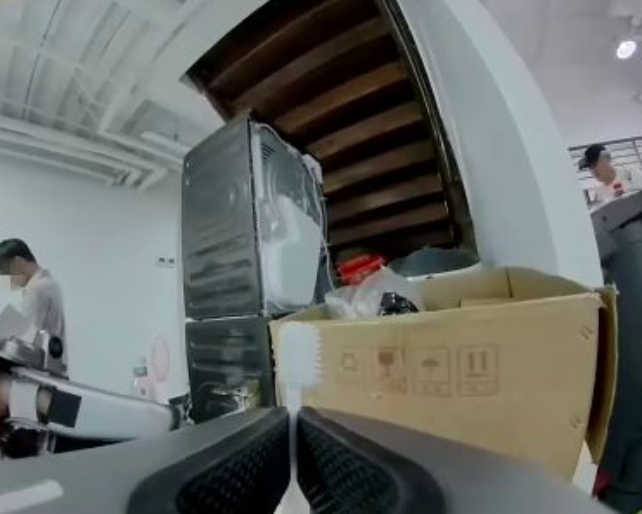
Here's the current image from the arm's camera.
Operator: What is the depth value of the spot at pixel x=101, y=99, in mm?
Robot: 1487 millimeters or so.
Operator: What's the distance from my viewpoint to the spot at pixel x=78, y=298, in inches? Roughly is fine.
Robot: Roughly 65 inches.
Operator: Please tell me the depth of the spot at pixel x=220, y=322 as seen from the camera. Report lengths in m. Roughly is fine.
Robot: I'd say 0.96 meters.
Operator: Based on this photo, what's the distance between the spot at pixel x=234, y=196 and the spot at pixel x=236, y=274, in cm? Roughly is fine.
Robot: Roughly 31 centimeters.
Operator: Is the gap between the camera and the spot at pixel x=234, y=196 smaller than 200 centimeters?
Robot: Yes.
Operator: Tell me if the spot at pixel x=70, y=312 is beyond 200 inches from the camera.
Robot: No.
